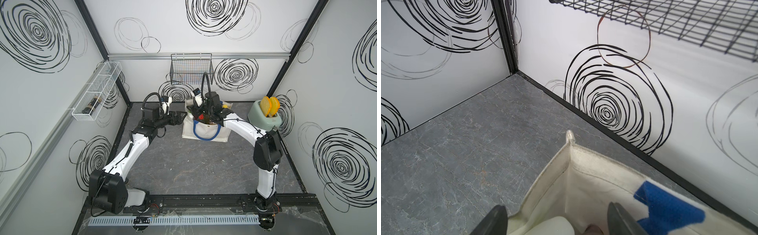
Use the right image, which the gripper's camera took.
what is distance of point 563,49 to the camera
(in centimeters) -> 47.0 cm
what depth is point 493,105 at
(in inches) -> 19.8 in
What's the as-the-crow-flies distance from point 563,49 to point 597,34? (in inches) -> 4.8 in
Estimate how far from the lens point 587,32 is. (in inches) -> 15.5 in
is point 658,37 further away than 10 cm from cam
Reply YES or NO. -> YES
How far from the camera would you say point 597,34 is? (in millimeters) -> 379 mm
